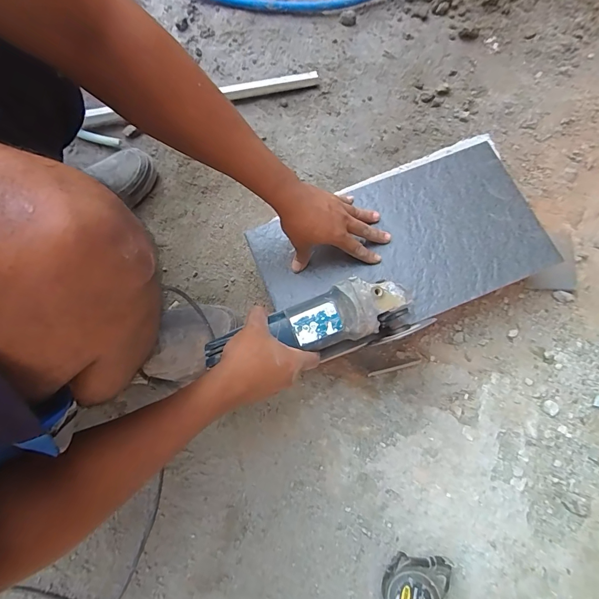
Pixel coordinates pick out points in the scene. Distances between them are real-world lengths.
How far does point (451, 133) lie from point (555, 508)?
63.2 centimetres

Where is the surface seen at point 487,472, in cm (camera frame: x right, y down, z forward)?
(24.9, 22.9, 50.1)

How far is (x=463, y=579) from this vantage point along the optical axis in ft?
1.548

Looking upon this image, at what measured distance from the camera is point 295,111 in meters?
0.757

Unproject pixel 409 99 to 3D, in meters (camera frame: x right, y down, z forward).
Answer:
(0.217, -0.394, 0.748)

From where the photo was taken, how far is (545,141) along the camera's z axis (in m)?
0.706

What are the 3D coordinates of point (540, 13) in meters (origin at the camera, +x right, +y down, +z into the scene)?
(0.501, -0.594, 0.789)

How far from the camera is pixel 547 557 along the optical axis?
0.474 metres

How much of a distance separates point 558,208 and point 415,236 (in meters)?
0.297

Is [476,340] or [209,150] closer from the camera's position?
[209,150]

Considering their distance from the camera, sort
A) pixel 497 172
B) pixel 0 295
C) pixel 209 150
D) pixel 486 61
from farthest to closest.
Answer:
pixel 486 61 > pixel 497 172 > pixel 209 150 > pixel 0 295

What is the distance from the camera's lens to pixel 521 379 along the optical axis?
1.799 feet

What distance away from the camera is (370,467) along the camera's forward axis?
1.730ft

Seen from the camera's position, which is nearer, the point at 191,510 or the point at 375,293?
the point at 375,293

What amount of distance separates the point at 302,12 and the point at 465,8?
1.145 feet

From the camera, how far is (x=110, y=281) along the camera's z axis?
8.20 inches

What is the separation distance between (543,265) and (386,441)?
13.09 inches

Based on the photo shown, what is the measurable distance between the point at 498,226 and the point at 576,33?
0.559 m

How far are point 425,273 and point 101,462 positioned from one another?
1.449 ft

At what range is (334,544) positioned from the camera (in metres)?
0.502

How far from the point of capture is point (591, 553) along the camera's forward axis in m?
0.474

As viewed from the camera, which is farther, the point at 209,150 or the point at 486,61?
the point at 486,61

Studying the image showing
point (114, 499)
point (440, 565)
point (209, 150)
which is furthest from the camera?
point (440, 565)
